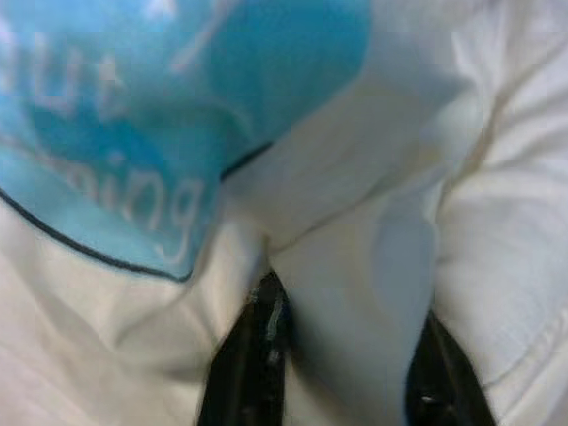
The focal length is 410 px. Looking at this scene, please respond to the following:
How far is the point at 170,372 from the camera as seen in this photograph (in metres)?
0.107

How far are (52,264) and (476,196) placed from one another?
0.107 meters

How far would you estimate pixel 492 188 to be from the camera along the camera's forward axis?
103 mm

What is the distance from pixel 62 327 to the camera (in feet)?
0.354

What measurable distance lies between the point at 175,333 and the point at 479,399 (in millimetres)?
70

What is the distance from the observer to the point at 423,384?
0.225 ft

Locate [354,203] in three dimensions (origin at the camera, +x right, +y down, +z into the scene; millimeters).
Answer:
(15, -2, 86)

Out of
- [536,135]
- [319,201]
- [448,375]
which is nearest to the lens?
[448,375]

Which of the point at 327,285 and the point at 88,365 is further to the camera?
the point at 88,365

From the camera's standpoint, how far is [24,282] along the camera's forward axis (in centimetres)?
10.5

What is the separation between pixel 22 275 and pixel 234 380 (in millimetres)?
68

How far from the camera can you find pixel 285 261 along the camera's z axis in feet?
0.294

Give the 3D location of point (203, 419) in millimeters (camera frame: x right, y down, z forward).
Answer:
(-13, 34, 67)

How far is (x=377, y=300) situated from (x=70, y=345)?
83 millimetres

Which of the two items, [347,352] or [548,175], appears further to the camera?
[548,175]

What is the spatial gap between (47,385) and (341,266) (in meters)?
0.092

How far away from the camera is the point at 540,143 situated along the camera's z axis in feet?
0.358

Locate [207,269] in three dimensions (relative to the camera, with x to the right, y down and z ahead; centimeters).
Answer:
(-1.8, 1.4, 9.8)

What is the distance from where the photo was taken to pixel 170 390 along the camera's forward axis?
4.30 inches

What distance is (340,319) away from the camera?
0.078 m

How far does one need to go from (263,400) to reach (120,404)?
0.061 m

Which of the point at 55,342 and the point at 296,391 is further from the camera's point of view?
the point at 55,342

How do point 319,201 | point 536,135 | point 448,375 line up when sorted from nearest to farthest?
1. point 448,375
2. point 319,201
3. point 536,135
